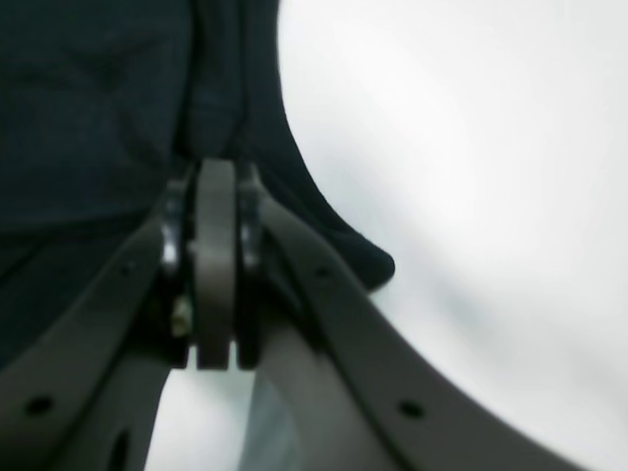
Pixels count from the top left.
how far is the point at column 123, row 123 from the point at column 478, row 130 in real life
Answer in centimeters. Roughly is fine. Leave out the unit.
14

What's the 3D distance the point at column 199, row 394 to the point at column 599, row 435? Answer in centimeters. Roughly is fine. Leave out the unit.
15

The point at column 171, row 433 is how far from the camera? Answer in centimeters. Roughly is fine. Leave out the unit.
19

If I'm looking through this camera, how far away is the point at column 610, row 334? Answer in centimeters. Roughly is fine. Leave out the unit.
20

